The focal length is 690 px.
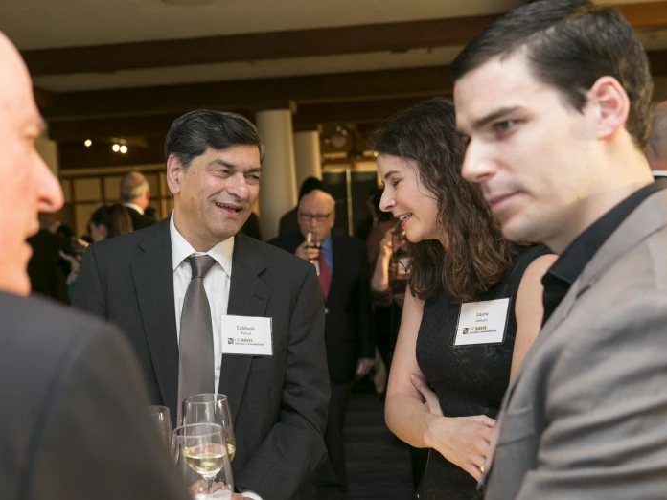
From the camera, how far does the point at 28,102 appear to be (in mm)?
661

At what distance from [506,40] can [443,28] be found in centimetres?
636

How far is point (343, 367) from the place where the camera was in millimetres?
4199

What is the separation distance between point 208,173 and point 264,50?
561 centimetres

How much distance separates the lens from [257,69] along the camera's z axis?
9366mm

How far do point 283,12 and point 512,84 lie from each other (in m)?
5.99

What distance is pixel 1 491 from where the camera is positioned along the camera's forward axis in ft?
1.58

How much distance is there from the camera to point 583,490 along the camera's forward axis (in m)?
0.78

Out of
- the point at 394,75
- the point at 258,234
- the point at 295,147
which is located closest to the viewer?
the point at 258,234

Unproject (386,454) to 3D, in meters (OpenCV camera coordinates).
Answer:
(0.38, 1.45, 4.88)

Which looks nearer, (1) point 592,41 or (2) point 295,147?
(1) point 592,41

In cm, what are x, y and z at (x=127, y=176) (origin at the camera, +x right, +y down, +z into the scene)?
(-161, -58, 545)

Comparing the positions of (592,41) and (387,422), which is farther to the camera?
(387,422)

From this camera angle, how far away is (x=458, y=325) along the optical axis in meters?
1.80

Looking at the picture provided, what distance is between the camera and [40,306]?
52cm

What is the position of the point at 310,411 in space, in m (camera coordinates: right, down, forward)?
(-0.06, 0.46, 1.96)

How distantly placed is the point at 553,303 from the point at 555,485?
0.36m

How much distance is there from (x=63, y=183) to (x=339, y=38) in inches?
437

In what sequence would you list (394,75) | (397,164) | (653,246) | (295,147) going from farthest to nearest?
(295,147) → (394,75) → (397,164) → (653,246)

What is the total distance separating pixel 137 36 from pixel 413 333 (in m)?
6.20

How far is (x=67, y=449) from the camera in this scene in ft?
1.60

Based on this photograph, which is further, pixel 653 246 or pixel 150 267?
pixel 150 267

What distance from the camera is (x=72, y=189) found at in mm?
16694
